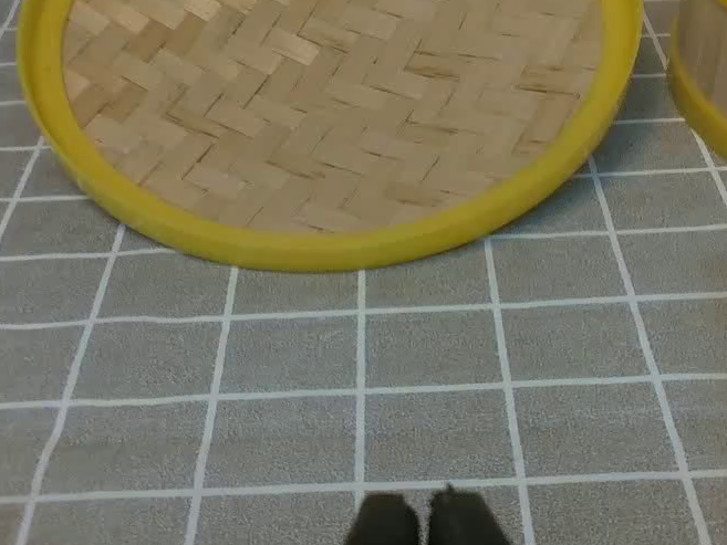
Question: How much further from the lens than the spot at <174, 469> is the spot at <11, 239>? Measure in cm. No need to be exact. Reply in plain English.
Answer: About 10 centimeters.

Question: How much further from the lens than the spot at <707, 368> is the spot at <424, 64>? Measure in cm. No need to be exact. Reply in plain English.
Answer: About 12 centimeters.

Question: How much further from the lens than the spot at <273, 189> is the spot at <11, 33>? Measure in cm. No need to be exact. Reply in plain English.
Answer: About 14 centimeters.

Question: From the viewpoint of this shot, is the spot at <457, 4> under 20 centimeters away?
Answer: No.

